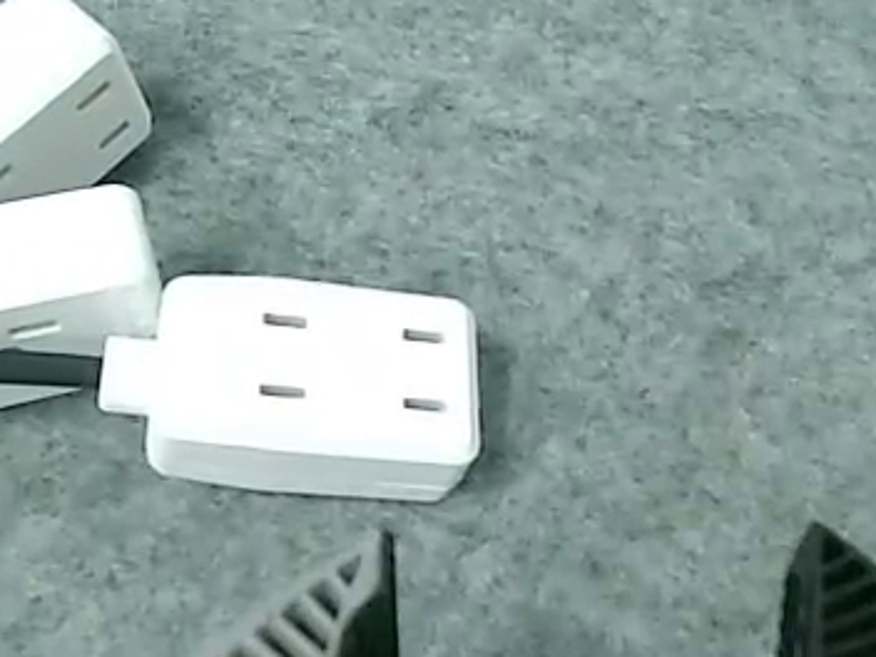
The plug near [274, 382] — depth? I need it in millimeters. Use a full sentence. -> The distance between the lens and the plug near [274, 382] is 173 mm.
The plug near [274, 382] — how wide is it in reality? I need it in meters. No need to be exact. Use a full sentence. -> The plug near [274, 382] has a width of 0.03 m.
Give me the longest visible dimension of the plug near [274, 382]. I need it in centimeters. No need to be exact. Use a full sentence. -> Lengthwise, the plug near [274, 382] comes in at around 6 cm.
